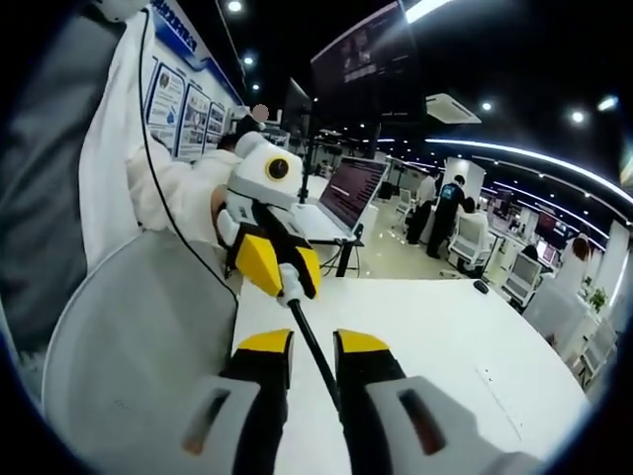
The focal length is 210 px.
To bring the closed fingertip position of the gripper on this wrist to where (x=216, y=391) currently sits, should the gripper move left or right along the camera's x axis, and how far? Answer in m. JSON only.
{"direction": "left", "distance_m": 0.036}

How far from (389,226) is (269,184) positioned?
15.117 feet

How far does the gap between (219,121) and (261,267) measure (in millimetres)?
3822

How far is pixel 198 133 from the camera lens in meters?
2.228

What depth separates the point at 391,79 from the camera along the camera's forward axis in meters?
0.389

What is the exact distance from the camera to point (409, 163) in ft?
16.517

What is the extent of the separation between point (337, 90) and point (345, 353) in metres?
0.785

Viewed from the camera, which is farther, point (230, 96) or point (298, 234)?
point (230, 96)

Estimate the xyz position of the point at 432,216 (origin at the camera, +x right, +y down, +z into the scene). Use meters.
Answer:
(2.113, -0.423, 3.362)

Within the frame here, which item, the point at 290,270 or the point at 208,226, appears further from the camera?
the point at 208,226

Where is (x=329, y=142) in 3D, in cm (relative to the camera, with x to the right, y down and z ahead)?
(32.0, -231.2, 457.0)

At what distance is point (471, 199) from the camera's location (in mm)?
2120

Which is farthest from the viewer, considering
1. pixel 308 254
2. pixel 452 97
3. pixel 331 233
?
pixel 452 97

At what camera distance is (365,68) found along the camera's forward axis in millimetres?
444

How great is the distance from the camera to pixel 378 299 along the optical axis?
606 millimetres

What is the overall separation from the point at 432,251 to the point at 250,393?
12.456 feet

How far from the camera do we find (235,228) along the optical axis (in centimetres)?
15.7

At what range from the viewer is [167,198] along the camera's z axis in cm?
24.8

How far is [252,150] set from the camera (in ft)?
0.669

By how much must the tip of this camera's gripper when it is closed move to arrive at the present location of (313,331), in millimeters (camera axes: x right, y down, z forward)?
(-12, 145, 316)

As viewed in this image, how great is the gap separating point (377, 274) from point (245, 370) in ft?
8.044

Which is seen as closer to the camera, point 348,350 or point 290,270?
point 348,350

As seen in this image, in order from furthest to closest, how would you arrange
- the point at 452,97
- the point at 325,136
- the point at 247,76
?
the point at 325,136
the point at 247,76
the point at 452,97

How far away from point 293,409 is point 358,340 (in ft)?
0.934

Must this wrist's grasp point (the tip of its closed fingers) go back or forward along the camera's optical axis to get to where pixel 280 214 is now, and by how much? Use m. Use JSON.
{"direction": "forward", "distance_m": 0.096}

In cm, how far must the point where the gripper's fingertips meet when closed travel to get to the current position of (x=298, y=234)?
10.2

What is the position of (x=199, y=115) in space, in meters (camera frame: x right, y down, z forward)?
(-1.538, -1.633, 2.070)
